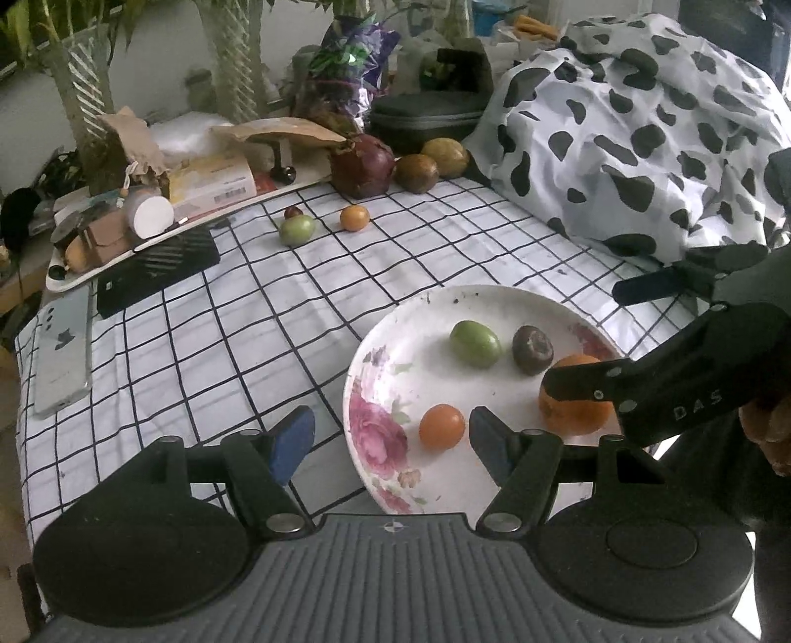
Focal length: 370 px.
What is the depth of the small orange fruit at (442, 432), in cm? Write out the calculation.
Real size: about 2.9 cm
Opposite edges: (442, 403), (442, 452)
Size in pixels = 452 - 403 = 49 px
Distance from the camera = focal length * real size / size in pixels = 370 * 2.9 / 49 = 21.9 cm
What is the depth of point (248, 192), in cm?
40.1
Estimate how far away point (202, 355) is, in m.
0.264
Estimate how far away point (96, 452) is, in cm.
19.8
